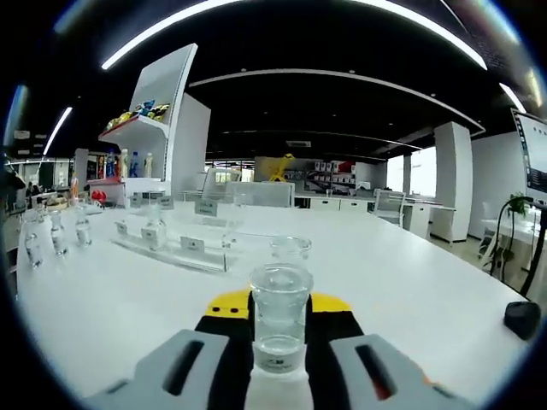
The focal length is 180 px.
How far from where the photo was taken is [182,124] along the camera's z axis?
2612 millimetres

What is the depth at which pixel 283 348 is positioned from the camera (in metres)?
0.092

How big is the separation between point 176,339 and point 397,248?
0.498 m

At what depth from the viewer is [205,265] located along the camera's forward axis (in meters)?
0.273

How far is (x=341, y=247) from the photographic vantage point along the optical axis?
421mm

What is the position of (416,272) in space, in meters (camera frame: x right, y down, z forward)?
(0.258, 0.127, 0.254)

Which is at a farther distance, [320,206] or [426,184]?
[426,184]

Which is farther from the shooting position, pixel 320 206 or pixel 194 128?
pixel 194 128

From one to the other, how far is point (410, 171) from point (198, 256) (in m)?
5.764

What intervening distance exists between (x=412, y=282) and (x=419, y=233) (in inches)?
110.72

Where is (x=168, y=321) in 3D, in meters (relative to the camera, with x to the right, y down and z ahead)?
(-0.119, 0.124, 0.135)

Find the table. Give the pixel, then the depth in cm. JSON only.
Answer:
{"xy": [410, 273], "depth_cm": 25.6}

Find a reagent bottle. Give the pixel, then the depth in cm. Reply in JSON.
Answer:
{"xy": [279, 316], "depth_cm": 8.9}

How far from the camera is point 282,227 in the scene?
1.996 ft

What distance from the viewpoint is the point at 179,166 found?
2709 millimetres

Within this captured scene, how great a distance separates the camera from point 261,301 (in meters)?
0.087

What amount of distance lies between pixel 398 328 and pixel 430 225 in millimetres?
4239

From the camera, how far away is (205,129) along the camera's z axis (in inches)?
133.63

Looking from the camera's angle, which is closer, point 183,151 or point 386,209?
point 386,209
